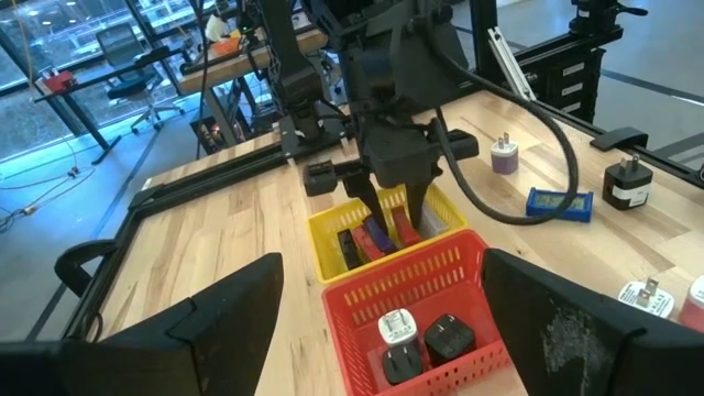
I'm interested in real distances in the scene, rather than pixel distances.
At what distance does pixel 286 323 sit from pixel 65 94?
15.485 feet

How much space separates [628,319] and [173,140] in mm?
4408

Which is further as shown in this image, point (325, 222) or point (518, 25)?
point (518, 25)

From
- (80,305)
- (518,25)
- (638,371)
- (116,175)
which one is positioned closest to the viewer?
(638,371)

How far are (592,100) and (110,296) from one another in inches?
37.54

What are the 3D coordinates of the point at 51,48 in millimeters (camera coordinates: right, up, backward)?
(-3279, 1650, -3810)

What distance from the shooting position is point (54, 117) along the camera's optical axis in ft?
14.16

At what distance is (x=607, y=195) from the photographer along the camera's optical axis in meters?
0.38

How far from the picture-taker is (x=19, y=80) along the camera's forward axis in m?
4.00

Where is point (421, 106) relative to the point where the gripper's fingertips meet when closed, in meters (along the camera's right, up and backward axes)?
(0.041, 0.091, -0.158)

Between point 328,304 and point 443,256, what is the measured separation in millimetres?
116

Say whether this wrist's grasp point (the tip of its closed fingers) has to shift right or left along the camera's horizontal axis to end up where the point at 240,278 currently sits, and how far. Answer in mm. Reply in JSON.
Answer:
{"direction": "left", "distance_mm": 37}

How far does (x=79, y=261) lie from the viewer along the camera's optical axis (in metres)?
0.56

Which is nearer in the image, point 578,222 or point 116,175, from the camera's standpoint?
point 578,222

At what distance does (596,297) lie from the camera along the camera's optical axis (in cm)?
7.2

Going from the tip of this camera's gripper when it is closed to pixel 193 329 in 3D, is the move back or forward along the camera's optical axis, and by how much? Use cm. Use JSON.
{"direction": "back", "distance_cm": 4.9}

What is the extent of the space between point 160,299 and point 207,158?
16.27 inches

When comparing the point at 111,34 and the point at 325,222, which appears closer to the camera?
the point at 325,222

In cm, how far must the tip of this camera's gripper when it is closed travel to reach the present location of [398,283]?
23.5

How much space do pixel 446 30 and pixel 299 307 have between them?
305 mm

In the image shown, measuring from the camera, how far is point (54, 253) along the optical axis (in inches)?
102.06

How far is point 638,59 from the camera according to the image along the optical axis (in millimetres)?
2332

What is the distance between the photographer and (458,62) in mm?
265

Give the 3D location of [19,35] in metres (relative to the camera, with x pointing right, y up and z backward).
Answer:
(-3.517, 1.740, -3.710)

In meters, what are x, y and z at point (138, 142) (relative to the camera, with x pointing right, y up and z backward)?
(-2.575, 0.703, -4.207)

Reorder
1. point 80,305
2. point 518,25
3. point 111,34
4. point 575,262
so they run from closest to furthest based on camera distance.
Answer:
point 575,262 → point 80,305 → point 518,25 → point 111,34

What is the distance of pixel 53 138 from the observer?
14.449 feet
